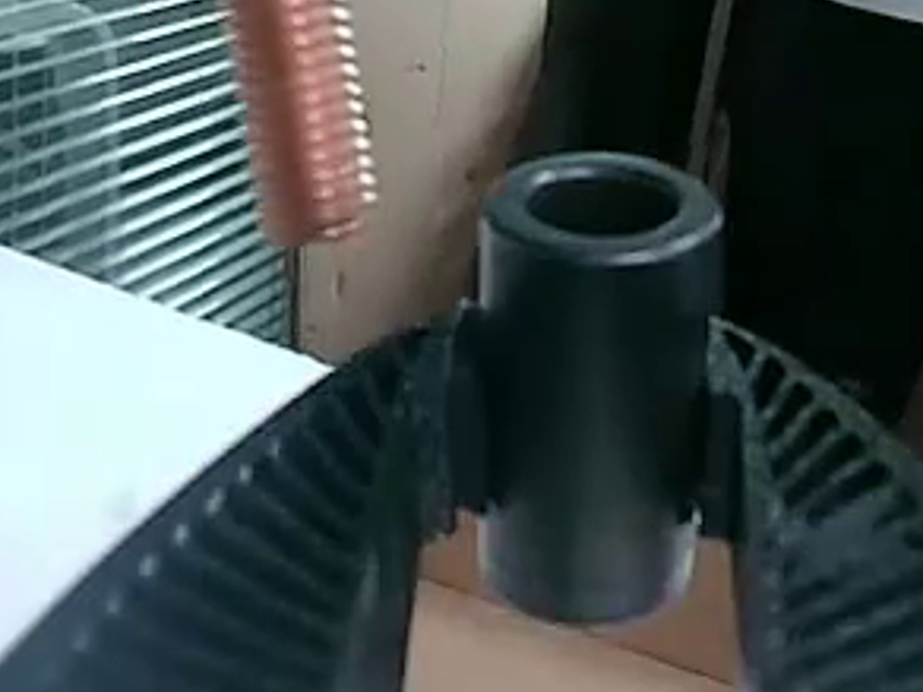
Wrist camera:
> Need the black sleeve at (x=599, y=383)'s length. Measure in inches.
2
